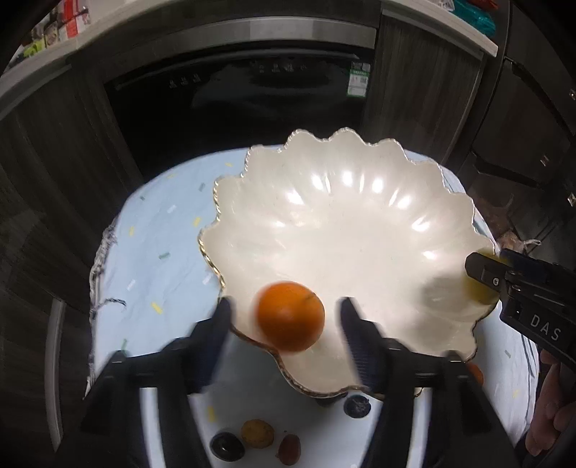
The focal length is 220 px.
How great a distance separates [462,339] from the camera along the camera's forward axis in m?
0.121

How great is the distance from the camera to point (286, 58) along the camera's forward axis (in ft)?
1.023

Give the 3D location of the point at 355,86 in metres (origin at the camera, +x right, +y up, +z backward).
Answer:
(0.151, 0.340, -0.364)

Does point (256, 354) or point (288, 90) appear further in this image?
point (288, 90)

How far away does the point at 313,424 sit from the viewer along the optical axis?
0.138 metres

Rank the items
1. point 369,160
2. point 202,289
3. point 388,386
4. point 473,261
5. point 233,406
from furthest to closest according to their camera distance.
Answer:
point 369,160, point 202,289, point 233,406, point 473,261, point 388,386

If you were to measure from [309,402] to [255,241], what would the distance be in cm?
15.7

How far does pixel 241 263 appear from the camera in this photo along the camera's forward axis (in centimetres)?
18.5

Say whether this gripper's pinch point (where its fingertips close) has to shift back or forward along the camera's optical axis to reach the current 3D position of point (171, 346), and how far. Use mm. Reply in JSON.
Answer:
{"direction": "back", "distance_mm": 58}

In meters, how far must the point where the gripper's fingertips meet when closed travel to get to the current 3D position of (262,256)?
0.086

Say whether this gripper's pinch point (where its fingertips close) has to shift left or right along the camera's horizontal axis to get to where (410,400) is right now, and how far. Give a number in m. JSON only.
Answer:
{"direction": "right", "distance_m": 0.037}

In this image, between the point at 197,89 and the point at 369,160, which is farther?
the point at 197,89

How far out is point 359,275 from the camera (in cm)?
20.8

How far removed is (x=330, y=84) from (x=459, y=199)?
1.139ft

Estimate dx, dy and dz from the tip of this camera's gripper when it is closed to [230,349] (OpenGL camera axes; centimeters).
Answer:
(-4.7, -5.6, -4.4)

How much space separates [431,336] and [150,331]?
263 millimetres

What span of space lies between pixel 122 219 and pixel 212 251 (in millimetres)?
203

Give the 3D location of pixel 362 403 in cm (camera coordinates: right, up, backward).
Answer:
(6.3, -12.9, -13.8)

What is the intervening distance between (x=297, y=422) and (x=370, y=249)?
0.605 ft

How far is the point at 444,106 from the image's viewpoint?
0.372 meters

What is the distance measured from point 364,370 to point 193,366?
0.069m

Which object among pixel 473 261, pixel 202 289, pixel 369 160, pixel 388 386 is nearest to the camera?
pixel 388 386

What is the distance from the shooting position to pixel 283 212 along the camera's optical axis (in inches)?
9.50

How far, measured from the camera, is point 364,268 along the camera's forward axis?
21.3 centimetres

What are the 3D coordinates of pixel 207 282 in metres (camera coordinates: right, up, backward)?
(-0.077, -0.037, -0.208)

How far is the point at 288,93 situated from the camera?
381 millimetres

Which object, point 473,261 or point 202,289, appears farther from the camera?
point 202,289
